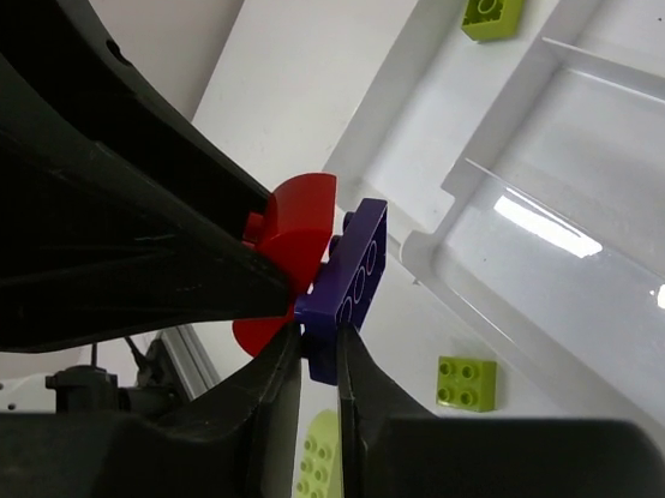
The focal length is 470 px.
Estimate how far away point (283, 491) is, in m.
0.102
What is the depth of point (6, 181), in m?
0.108
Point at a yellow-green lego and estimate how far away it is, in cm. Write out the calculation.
Pixel: (465, 379)
Opposite edges: (437, 382), (494, 386)
Span in pixels = sqrt((494 - 437)^2 + (386 - 382)^2) = 57 px
Physical span ≈ 3.5 cm
Distance = focal length * physical span / span in pixels = 470 * 3.5 / 57 = 28.9 cm
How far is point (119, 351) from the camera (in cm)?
69.1
